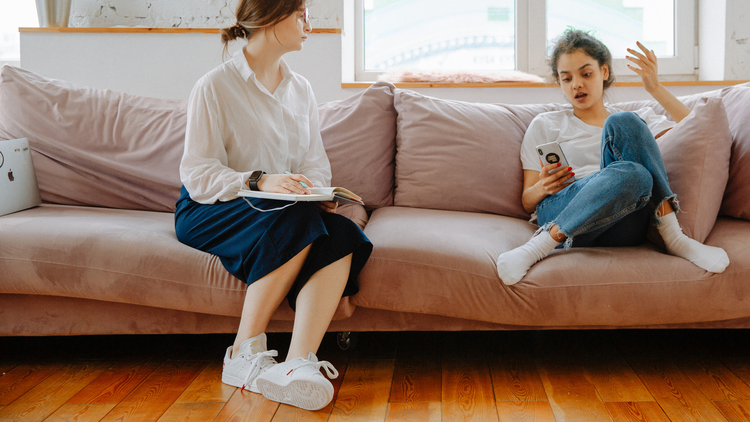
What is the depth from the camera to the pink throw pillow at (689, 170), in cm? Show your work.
Edge pixels: (718, 98), (699, 241)
True span across the view ≈ 39.8 cm
Span in pixels = √((718 - 699)² + (241 - 98)²) = 144 px
Focal length ≈ 590 px
Distance = focal length × true span / span in pixels = 590 × 39.8 / 144 = 163.1 cm
